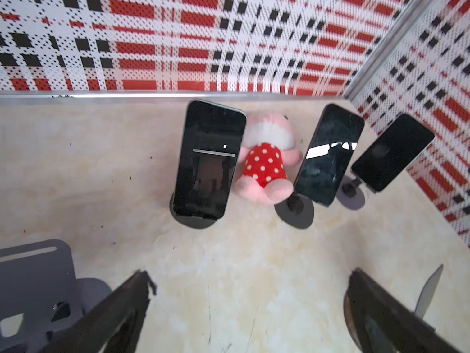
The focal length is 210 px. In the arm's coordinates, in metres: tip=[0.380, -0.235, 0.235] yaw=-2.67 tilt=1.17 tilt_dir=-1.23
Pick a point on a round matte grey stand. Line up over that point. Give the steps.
Round matte grey stand: at (351, 196)
Going straight down, the gripper lands at: (193, 325)
Offset right in the picture ≈ 0.307 m
Offset up in the picture ≈ 0.218 m
Picture right, in the arm's axes = (cos(yaw), sin(yaw)) = (cos(-2.67), sin(-2.67)) = (-0.891, -0.454)
Picture up, in the arm's axes = (-sin(yaw), cos(yaw)) = (0.454, -0.891)
Move = offset right · picture right + offset up · picture up = 0.307 · (-0.891, -0.454) + 0.218 · (0.454, -0.891) = (-0.175, -0.334) m
Goal = tip + move = (0.380, -0.235) + (-0.175, -0.334) = (0.205, -0.569) m
Distance to move = √((-0.175)² + (-0.334)²) = 0.377 m
Lined up before moving (within 0.02 m)? 0.377 ≥ 0.02, so no
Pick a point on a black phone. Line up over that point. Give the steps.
Black phone: at (407, 137)
Going straight down, the gripper lands at: (193, 325)
Offset right in the picture ≈ 0.340 m
Offset up in the picture ≈ 0.264 m
Picture right, in the arm's axes = (cos(yaw), sin(yaw)) = (cos(-2.67), sin(-2.67)) = (-0.891, -0.454)
Picture up, in the arm's axes = (-sin(yaw), cos(yaw)) = (0.454, -0.891)
Move = offset right · picture right + offset up · picture up = 0.340 · (-0.891, -0.454) + 0.264 · (0.454, -0.891) = (-0.183, -0.390) m
Goal = tip + move = (0.380, -0.235) + (-0.183, -0.390) = (0.197, -0.625) m
Distance to move = √((-0.183)² + (-0.390)²) = 0.431 m
Lined up before moving (within 0.02 m)? 0.431 ≥ 0.02, so no
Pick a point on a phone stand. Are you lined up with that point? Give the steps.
Phone stand: at (295, 209)
Going straight down, the gripper lands at: (193, 325)
Offset right in the picture ≈ 0.161 m
Offset up in the picture ≈ 0.167 m
Picture right, in the arm's axes = (cos(yaw), sin(yaw)) = (cos(-2.67), sin(-2.67)) = (-0.891, -0.454)
Picture up, in the arm's axes = (-sin(yaw), cos(yaw)) = (0.454, -0.891)
Move = offset right · picture right + offset up · picture up = 0.161 · (-0.891, -0.454) + 0.167 · (0.454, -0.891) = (-0.068, -0.222) m
Goal = tip + move = (0.380, -0.235) + (-0.068, -0.222) = (0.312, -0.457) m
Distance to move = √((-0.068)² + (-0.222)²) = 0.232 m
Lined up (within 0.02 m)? 0.232 ≥ 0.02, so no
